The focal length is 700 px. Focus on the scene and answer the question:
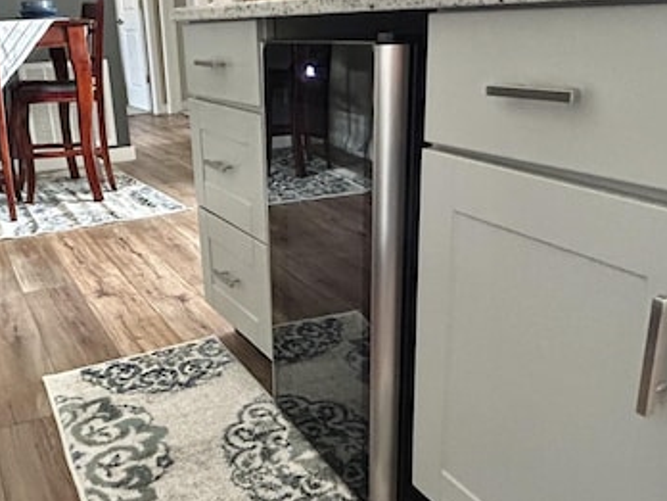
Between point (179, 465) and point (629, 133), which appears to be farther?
point (179, 465)

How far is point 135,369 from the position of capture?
173 cm

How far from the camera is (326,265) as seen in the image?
1.25 meters

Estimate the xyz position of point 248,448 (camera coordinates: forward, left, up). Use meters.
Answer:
(1.40, 0.18, -0.40)

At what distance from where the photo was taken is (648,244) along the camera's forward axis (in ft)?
2.21

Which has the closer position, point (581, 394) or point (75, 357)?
point (581, 394)

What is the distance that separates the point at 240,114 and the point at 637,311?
986mm

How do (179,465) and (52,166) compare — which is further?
(52,166)

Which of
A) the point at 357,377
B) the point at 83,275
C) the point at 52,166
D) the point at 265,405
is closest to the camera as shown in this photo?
the point at 357,377

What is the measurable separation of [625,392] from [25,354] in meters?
1.59

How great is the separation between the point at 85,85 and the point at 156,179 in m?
0.78

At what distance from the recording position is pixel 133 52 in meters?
7.06

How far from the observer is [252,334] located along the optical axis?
5.46 ft

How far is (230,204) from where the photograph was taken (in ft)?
5.34

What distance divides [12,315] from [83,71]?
1.60m

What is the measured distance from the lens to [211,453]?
4.55 feet

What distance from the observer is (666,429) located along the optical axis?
27.1 inches

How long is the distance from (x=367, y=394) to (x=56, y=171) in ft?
12.1

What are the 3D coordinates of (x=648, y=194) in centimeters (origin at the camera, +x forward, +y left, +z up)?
(68, -30, 5)

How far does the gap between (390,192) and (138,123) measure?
5.68m

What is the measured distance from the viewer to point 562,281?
0.78 m

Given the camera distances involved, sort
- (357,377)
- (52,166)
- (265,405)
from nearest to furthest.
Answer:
(357,377) → (265,405) → (52,166)

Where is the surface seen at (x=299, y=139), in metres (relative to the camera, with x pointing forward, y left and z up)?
(1.25, 0.06, 0.20)
